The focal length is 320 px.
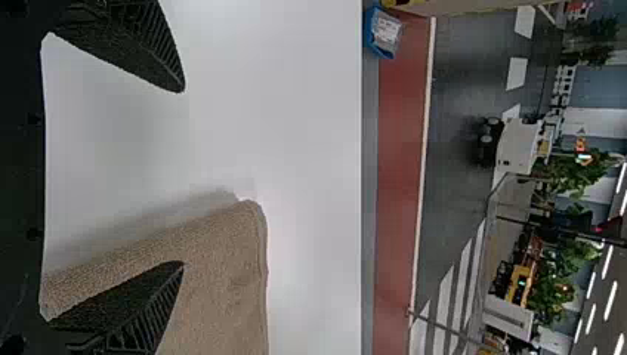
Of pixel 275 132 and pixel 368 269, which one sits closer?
pixel 275 132

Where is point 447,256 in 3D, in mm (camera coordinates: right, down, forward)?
(1695, 1021, 4048)

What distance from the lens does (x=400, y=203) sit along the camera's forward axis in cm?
268.5

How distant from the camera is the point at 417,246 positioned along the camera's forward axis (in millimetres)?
3165

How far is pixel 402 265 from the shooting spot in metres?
2.985

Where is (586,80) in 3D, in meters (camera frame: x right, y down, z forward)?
(9.286, -3.257, 10.799)

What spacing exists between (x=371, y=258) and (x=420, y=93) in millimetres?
1394

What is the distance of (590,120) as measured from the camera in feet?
35.359

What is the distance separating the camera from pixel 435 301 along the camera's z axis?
397.4cm

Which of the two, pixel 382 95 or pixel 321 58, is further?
pixel 382 95

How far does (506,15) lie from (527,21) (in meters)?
1.873

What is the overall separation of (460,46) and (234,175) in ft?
11.749

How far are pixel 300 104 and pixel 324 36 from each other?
0.286 ft

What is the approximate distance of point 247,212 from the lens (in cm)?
31.8

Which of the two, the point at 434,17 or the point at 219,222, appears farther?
the point at 434,17

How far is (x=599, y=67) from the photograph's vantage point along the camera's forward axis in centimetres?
1060.3

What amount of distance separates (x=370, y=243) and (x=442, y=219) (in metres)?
1.643

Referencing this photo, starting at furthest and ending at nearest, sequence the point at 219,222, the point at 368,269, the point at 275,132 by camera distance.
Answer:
the point at 368,269, the point at 275,132, the point at 219,222

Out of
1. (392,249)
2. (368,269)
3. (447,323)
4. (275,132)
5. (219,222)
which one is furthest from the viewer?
(447,323)

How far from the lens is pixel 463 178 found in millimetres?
4084

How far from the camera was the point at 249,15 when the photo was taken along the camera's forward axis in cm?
28.9

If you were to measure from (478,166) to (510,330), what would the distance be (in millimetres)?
3735

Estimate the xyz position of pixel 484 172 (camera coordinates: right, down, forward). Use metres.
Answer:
(2.685, -0.061, 5.017)
